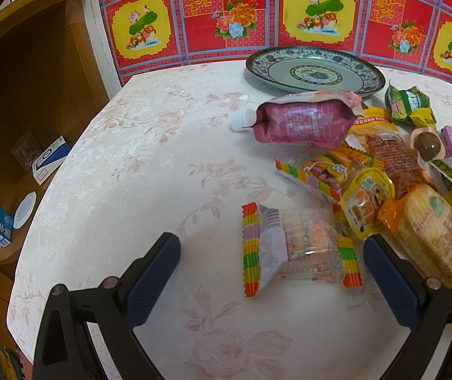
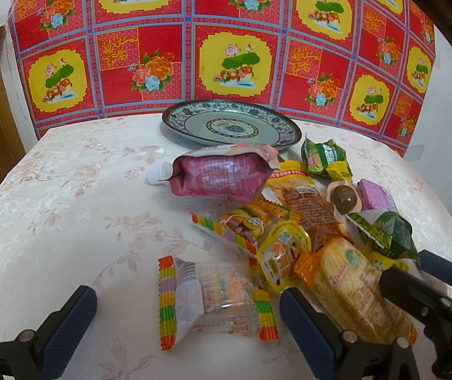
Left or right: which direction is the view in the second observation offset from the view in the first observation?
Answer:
Right.
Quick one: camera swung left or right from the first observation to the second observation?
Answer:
Right.
